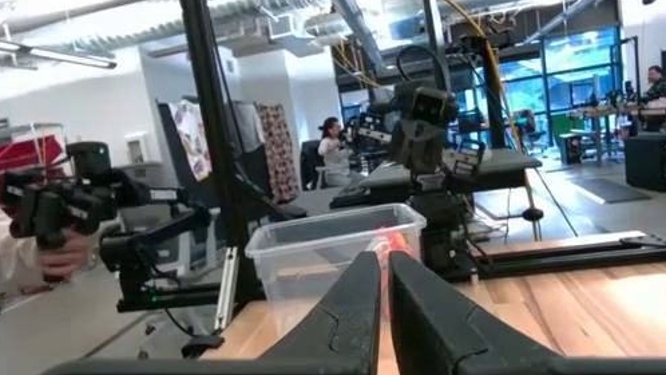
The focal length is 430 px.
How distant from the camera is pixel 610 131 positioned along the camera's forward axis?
550.5 cm

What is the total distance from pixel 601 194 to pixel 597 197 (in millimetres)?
107

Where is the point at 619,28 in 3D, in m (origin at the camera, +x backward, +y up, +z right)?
(-5.450, 2.044, 3.704)

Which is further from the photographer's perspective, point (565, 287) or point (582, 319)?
point (565, 287)

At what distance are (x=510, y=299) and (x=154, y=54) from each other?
5.814 meters

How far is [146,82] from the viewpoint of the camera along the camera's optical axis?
5.422 m

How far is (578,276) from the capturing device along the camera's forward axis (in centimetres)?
67.4

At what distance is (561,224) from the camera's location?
3723 millimetres

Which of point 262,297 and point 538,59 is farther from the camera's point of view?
point 538,59

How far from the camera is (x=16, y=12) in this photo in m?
4.740

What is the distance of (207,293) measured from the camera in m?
0.857

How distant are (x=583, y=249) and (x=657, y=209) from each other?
12.738 ft

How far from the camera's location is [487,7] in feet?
17.593

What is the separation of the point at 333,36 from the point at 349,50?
30.4 cm

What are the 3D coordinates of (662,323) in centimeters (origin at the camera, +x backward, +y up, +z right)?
(-50.1, -16.3, 39.6)

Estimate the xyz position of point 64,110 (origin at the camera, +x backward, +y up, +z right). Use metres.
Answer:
(-5.277, 0.921, -3.210)

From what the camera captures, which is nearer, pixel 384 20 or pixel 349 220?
pixel 349 220

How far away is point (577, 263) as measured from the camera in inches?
27.86

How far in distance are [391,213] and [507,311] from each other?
241mm

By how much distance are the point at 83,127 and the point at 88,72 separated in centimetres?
67.1

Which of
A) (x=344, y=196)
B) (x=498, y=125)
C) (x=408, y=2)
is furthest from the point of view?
(x=408, y=2)

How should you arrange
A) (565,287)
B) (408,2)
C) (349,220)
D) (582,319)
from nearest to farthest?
(582,319)
(565,287)
(349,220)
(408,2)

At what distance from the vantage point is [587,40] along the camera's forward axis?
5552 millimetres
